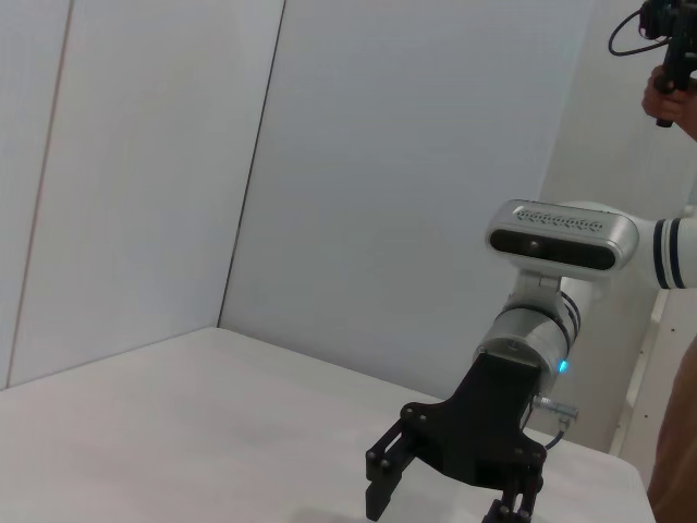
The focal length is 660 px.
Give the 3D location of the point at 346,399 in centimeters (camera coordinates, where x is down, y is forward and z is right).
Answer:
(15.8, 77.7, 0.7)

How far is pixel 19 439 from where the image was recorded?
1.685ft

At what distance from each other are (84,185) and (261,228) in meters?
0.335

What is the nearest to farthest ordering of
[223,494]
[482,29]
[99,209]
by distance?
[223,494]
[99,209]
[482,29]

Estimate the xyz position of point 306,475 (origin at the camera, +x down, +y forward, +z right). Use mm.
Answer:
(180, 569, -30)

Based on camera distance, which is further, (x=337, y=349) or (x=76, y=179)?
(x=337, y=349)

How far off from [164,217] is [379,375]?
356 millimetres

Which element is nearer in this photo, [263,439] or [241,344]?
[263,439]

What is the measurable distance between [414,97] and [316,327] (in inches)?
13.09

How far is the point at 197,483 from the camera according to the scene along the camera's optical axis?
51.4 centimetres

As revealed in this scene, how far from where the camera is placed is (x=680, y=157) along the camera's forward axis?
67.68 inches

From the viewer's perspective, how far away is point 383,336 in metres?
0.891

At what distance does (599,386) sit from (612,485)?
1.101m

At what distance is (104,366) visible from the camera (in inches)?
27.41

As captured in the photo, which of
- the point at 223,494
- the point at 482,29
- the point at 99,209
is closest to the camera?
the point at 223,494

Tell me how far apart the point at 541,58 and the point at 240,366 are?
1.724 ft

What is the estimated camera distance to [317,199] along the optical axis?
2.937ft

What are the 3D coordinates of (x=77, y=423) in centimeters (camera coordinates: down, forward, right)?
(13.4, 56.3, -22.1)

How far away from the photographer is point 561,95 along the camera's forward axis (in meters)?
0.817

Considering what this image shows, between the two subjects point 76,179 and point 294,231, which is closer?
point 76,179

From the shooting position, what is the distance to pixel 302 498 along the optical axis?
52.9 cm

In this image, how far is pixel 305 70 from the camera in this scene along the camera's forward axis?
88.4 cm

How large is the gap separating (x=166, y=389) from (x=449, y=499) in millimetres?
299
